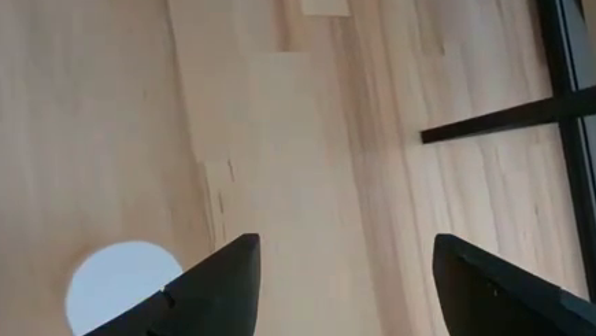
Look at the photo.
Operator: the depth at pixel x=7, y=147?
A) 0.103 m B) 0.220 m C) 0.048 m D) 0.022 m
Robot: B
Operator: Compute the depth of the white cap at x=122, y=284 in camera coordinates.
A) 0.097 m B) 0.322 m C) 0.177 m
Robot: C
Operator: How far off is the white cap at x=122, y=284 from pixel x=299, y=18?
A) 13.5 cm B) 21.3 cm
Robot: B
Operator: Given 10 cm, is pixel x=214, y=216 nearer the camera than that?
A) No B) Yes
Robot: A
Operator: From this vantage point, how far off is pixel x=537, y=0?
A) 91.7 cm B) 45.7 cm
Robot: B
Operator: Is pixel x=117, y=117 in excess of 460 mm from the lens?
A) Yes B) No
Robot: B
